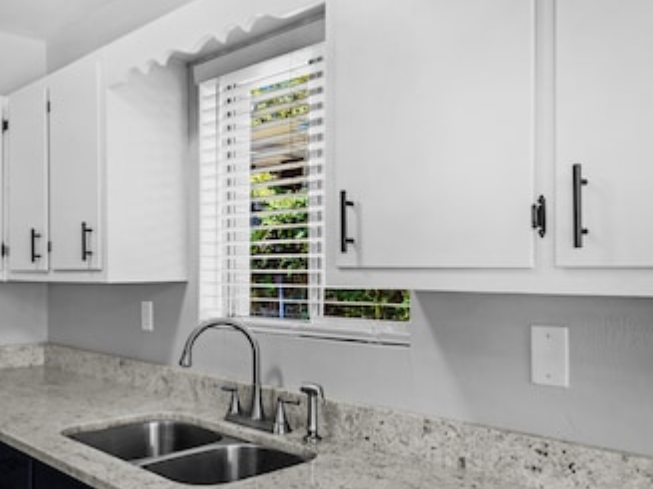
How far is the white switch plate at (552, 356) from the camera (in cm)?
156.7
